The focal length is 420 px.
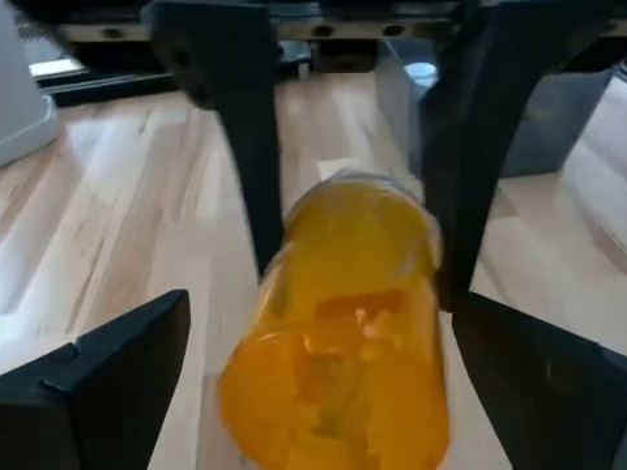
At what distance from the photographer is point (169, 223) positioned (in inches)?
13.23

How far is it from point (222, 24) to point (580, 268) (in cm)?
26.3

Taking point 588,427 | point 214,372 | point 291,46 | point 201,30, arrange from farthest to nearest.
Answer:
1. point 291,46
2. point 214,372
3. point 201,30
4. point 588,427

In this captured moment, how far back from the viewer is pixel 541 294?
0.258 metres

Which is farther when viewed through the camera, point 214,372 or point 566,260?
point 566,260

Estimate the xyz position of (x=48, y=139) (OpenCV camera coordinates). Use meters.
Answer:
(-0.295, -0.107, 0.455)

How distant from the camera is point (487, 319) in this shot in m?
0.093

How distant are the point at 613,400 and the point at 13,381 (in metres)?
0.087

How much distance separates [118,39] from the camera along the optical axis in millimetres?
121

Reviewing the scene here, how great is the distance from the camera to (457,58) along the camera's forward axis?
11.1 cm

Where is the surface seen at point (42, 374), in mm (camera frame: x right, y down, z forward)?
(-41, 21, 61)

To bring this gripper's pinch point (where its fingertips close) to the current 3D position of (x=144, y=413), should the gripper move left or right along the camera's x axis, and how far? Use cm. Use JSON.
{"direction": "left", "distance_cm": 3.7}

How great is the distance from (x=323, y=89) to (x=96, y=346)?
466 millimetres

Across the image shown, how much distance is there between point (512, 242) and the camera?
291 millimetres

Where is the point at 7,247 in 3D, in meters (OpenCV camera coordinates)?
(-0.251, 0.010, 0.331)

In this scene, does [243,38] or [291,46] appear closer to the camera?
[243,38]

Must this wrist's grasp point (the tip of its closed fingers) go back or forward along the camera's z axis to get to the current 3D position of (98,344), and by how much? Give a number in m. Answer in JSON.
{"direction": "back", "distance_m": 0.038}

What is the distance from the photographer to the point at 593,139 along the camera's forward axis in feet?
1.227

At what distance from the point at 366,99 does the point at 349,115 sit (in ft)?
0.123

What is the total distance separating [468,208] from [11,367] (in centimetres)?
27.7

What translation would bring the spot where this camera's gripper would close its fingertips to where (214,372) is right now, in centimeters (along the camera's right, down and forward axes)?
(-6.0, 5.8, 12.5)

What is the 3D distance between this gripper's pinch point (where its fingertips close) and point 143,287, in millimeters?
216

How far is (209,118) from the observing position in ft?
1.532

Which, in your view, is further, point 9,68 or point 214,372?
point 9,68

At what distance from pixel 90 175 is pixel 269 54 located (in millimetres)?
360

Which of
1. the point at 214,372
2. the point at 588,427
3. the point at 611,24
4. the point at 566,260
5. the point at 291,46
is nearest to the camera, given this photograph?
the point at 588,427

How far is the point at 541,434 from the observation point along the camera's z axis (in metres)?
0.078
